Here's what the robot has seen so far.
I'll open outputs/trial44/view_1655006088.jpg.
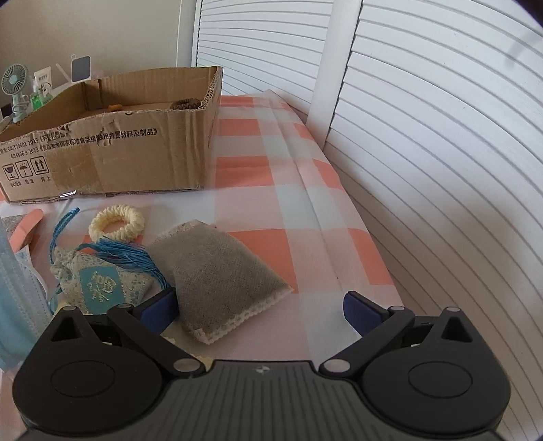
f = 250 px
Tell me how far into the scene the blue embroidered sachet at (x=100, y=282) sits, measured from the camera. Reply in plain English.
Looks like 121 millimeters.

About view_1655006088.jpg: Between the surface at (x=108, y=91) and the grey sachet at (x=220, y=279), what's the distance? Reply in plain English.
Roughly 403 millimeters in a straight line.

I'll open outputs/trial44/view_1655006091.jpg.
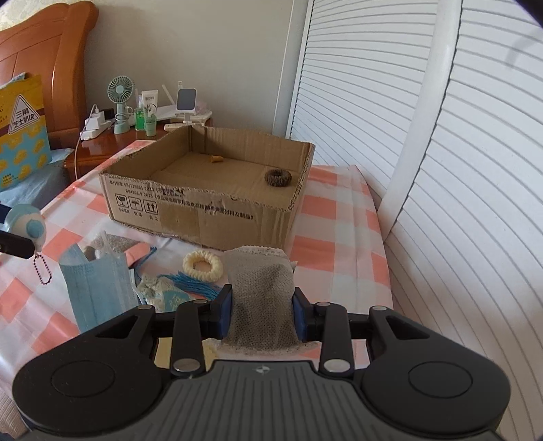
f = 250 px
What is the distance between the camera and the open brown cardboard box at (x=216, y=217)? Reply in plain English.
That's 269 millimeters.

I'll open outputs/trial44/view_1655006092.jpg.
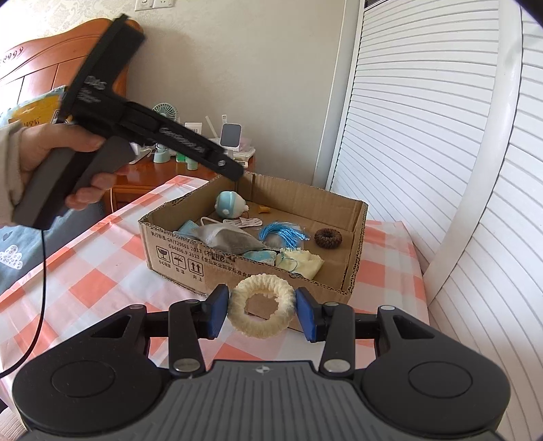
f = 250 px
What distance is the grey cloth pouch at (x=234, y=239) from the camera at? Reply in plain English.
Its depth is about 324 millimeters.

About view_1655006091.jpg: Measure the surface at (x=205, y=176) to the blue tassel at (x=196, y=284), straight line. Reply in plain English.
Around 220 millimeters, point to point.

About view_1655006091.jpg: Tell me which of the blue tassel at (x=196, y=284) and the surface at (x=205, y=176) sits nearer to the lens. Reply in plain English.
The blue tassel at (x=196, y=284) is nearer the lens.

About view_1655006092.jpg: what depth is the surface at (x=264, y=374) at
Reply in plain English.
Estimated at 51 millimeters.

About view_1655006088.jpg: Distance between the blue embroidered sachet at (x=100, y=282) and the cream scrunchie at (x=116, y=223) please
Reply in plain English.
The distance is about 73 millimeters.

